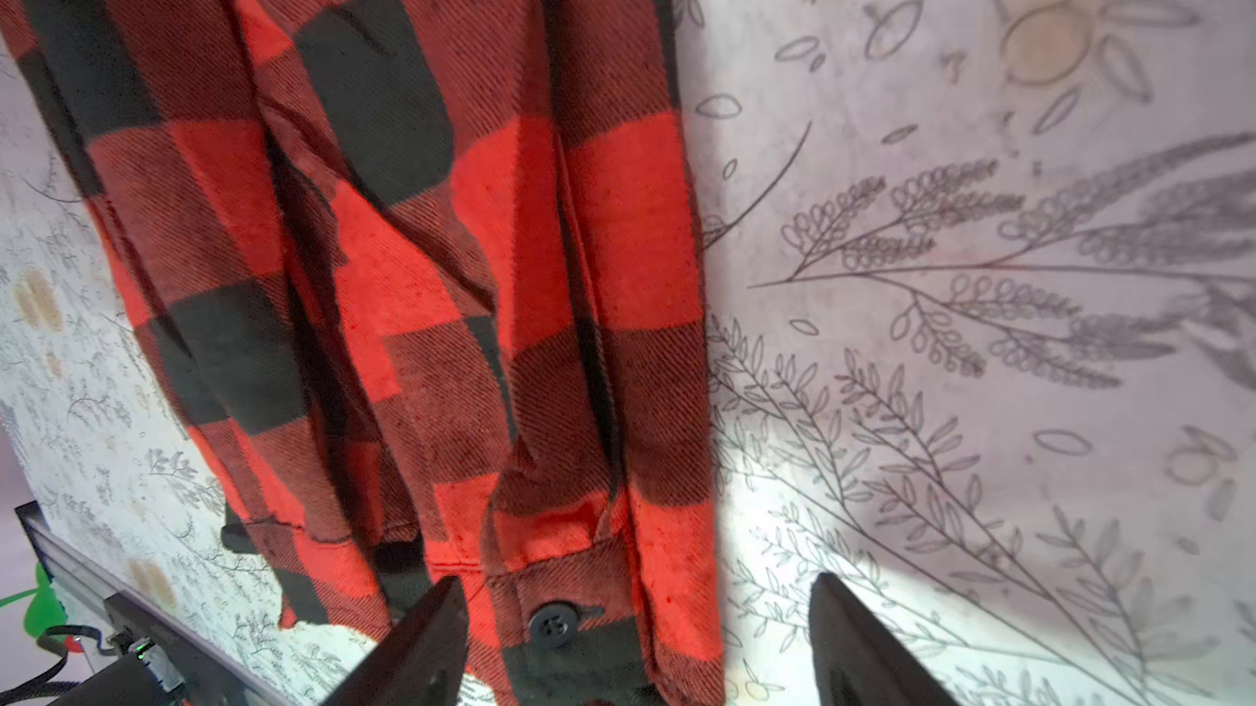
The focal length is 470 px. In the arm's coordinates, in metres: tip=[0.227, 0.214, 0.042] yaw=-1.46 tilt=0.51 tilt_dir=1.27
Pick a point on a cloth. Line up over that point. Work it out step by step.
Cloth: at (366, 134)
Spot straight below the gripper: (671, 542)
Gap right in the picture ≈ -0.080 m
Gap up in the picture ≈ 0.088 m
Picture right, in the arm's axes = (cos(yaw), sin(yaw)) = (cos(-1.46), sin(-1.46)) = (0.111, -0.994)
Picture up, in the arm's axes = (-sin(yaw), cos(yaw)) = (0.994, 0.111)
Move = gap right × picture right + gap up × picture up = -0.080 × (0.111, -0.994) + 0.088 × (0.994, 0.111) = (0.079, 0.089) m
New position = tip + move = (0.227, 0.214) + (0.079, 0.089) = (0.306, 0.303) m
Length of the move = √(0.079² + 0.089²) = 0.119 m
Lined up before the move (within 0.02 m)? 0.119 ≥ 0.02, so no
